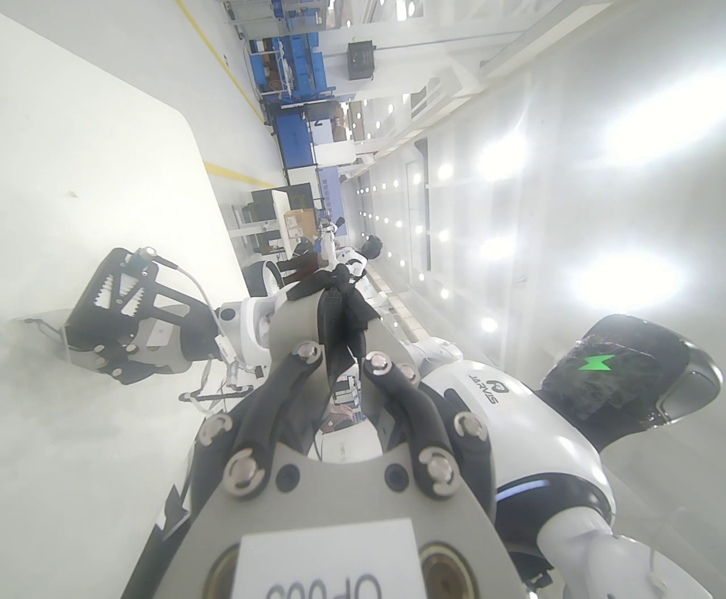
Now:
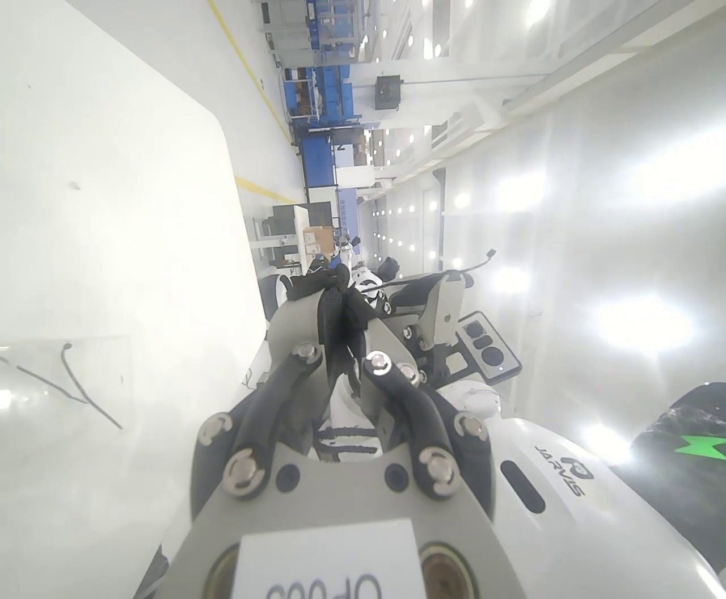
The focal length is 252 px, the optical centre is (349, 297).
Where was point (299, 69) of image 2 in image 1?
[265, 40]
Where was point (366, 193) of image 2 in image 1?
[348, 170]
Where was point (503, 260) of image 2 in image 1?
[488, 229]
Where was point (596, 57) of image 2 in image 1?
[571, 9]
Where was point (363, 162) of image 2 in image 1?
[342, 137]
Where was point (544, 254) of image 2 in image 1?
[526, 220]
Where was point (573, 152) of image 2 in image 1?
[551, 113]
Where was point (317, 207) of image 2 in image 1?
[297, 190]
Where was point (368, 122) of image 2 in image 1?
[343, 94]
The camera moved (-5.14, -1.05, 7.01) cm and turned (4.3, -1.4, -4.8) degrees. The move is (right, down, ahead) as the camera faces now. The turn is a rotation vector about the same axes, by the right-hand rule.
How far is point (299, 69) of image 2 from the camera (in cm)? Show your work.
Same point in image 1: (265, 40)
Lens distortion: small
Corrected for the turn = (265, 40) rotated by (-4.3, 1.4, 4.8) degrees = (297, 72)
Parallax in y = 72 - 69 = 3 px, too small to triangulate
Estimated depth ≈ 462.9 cm
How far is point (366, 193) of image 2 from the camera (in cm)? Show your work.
Same point in image 1: (348, 170)
Lens distortion: small
Corrected for the turn = (348, 170) rotated by (-4.3, 1.4, 4.8) degrees = (364, 193)
Parallax in x = 364 - 366 = -2 px, too small to triangulate
Estimated depth ≈ 670.6 cm
